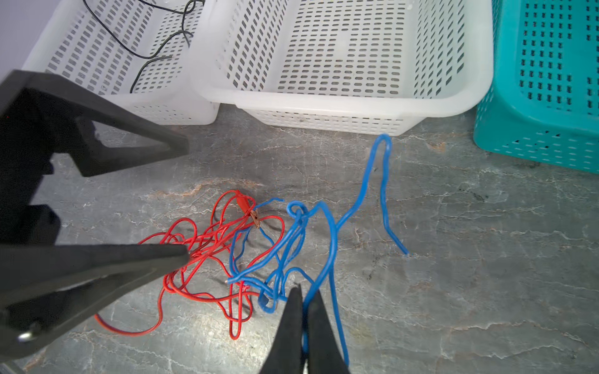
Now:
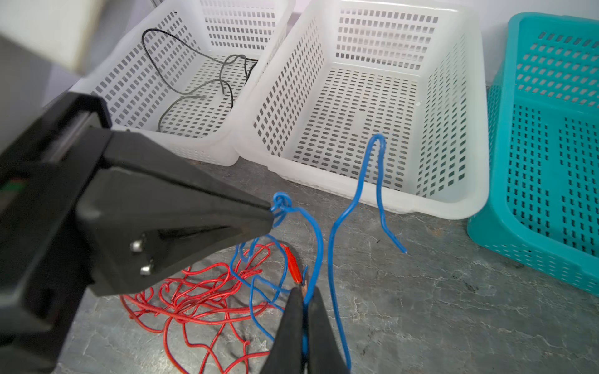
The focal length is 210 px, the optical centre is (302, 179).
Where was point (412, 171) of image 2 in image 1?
[407, 87]
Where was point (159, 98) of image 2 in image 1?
[124, 68]
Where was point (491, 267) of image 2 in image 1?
[502, 172]
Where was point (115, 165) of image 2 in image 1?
moved
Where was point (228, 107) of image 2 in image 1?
hidden
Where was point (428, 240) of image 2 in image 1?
[430, 158]
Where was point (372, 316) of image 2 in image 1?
[376, 243]
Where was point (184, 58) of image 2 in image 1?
[140, 16]
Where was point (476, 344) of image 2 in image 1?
[487, 251]
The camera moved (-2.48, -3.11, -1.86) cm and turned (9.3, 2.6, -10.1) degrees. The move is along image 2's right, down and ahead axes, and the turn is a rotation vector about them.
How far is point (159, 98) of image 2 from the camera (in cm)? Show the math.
In image 1: (124, 68)
Lens distortion: small, but non-square pixels can throw off triangulation
Estimated depth ≈ 40.6 cm
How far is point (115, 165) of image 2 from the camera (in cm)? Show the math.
In image 1: it moved, so can't triangulate
Estimated depth ≈ 8.7 cm
